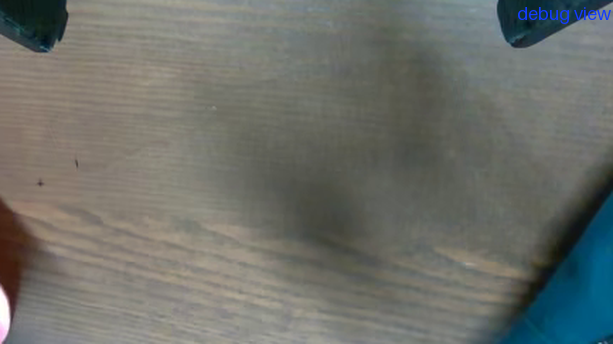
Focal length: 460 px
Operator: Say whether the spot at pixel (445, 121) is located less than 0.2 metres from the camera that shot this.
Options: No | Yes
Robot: No
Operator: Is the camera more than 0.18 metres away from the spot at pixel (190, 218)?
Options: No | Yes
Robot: Yes
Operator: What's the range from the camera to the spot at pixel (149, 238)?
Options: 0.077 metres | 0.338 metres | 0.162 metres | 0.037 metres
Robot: 0.338 metres
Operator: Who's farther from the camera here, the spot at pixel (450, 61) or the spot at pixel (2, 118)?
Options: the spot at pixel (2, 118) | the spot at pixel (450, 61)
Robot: the spot at pixel (2, 118)
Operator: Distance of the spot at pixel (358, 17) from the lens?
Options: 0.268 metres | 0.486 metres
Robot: 0.268 metres
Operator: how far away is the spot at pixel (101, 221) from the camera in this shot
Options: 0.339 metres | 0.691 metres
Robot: 0.339 metres
